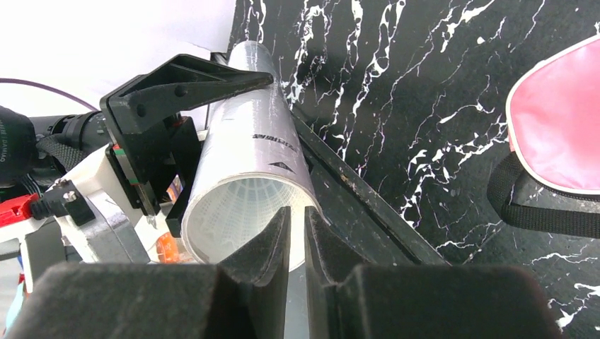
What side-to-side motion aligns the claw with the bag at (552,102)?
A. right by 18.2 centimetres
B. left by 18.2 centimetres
A.
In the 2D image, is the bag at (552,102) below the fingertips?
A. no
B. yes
A.
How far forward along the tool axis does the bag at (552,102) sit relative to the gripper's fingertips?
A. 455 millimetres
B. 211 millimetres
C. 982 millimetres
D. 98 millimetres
D.
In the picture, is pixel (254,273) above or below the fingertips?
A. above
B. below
B.
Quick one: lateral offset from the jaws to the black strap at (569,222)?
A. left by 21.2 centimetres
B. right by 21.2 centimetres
B.
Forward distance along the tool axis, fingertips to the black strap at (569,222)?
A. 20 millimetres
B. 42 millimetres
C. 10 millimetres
B.
